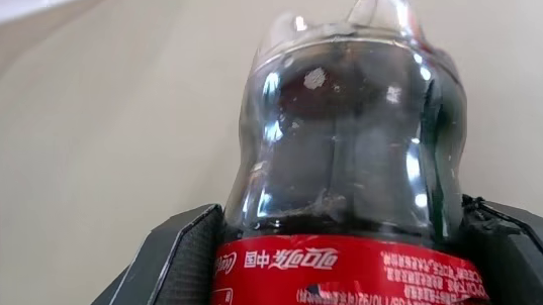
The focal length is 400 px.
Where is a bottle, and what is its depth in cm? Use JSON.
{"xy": [344, 283], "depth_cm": 6.7}
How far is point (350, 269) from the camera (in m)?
0.068
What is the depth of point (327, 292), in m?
0.067
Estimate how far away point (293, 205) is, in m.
0.078
